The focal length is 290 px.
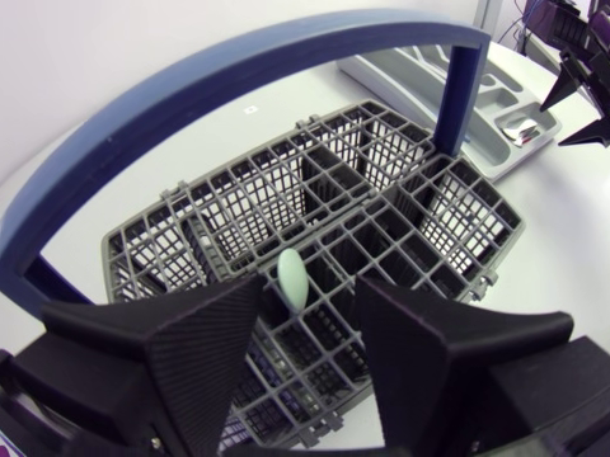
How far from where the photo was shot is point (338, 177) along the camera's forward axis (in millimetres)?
174

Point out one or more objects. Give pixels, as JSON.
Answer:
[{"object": "cutlery basket", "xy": [442, 222]}, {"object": "pale green utensil", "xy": [291, 273]}]

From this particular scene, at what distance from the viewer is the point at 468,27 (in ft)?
0.26

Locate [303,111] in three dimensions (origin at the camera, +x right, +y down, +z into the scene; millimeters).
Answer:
(-4, -168, 388)

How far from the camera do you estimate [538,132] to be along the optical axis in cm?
35.1

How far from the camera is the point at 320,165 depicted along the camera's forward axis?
18.2 cm

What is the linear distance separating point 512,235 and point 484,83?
15.69 inches

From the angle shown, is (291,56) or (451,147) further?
(451,147)

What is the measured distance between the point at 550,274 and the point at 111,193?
55.4 cm

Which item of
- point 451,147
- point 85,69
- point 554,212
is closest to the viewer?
point 451,147

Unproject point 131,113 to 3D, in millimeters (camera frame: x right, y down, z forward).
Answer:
(-33, -21, 44)

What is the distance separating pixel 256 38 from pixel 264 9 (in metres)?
0.64

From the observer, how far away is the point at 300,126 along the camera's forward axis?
18.4cm

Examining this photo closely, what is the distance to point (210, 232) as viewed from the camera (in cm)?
15.4

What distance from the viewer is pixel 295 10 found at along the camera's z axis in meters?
0.54

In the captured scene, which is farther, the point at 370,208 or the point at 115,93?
the point at 115,93

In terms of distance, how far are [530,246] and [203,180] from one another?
13.02 inches

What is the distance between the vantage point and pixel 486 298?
0.23m
